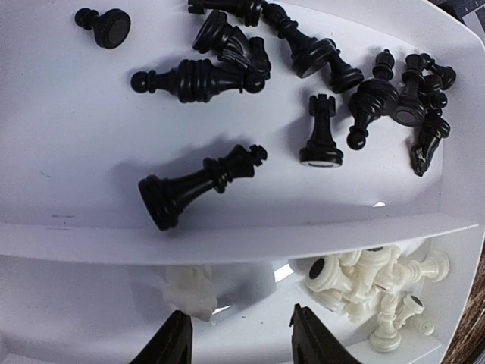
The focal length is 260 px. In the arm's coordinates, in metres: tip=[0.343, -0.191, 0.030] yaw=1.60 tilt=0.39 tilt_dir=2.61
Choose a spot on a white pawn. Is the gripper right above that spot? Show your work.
White pawn: pixel (411, 307)
Spot straight below the gripper: (235, 304)
Offset right in the picture ~ 0.106 m
Offset up in the picture ~ -0.026 m
Picture right, in the arm's axes = (cos(yaw), sin(yaw)) = (cos(1.60), sin(1.60)) = (-0.029, 1.000)
Picture up, in the arm's axes = (-sin(yaw), cos(yaw)) = (-1.000, -0.029)
Move = offset right * picture right + offset up * picture up = 0.106 * (-0.029, 1.000) + (-0.026) * (-1.000, -0.029) = (0.023, 0.107) m
Goal = tip + move = (0.343, -0.191) + (0.023, 0.107) = (0.366, -0.084) m
Distance to move = sqrt(0.023**2 + 0.107**2) = 0.109 m
Lined up (within 0.02 m)? 0.109 >= 0.02, so no
